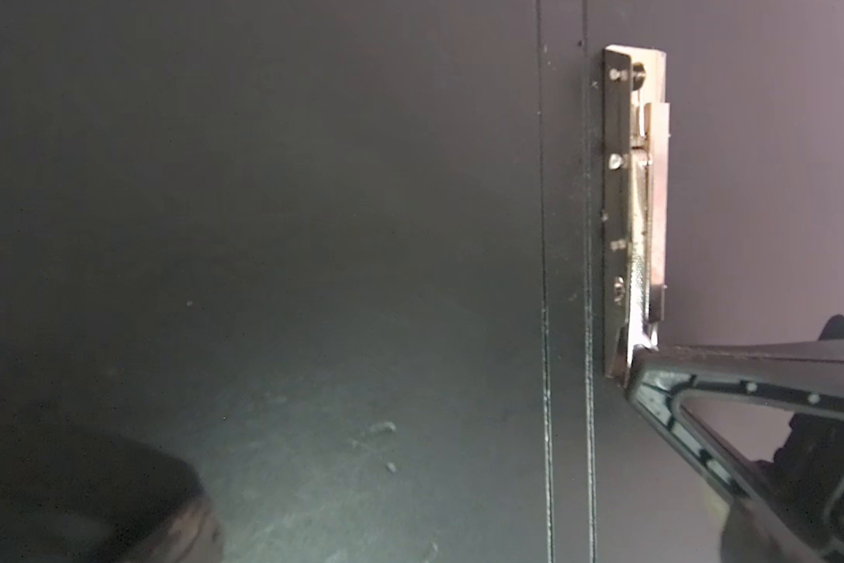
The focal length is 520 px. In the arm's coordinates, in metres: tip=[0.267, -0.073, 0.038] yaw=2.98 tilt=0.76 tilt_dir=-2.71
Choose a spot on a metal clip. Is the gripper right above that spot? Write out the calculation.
Metal clip: at (636, 112)
Spot straight below the gripper: (377, 465)
Error right in the picture ≈ 0.085 m
Error up in the picture ≈ 0.080 m
Picture right, in the arm's axes = (cos(yaw), sin(yaw)) = (cos(2.98), sin(2.98)) = (-0.987, 0.161)
Picture up, in the arm's axes = (-sin(yaw), cos(yaw)) = (-0.161, -0.987)
Move = error right · picture right + error up · picture up = 0.085 · (-0.987, 0.161) + 0.080 · (-0.161, -0.987) = (-0.097, -0.065) m
New position = tip + move = (0.267, -0.073) + (-0.097, -0.065) = (0.170, -0.138) m
Distance to move = √((-0.097)² + (-0.065)²) = 0.117 m
Lined up (within 0.02 m)? 0.117 ≥ 0.02, so no
